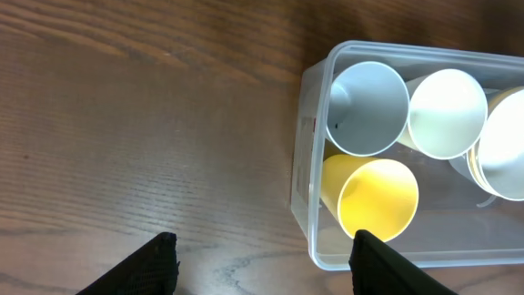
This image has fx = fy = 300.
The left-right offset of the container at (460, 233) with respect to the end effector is 254 mm to the right.
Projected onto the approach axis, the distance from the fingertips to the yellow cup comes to 177 mm.
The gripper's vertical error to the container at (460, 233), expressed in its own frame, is 194 mm down.
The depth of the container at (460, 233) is 368 mm.
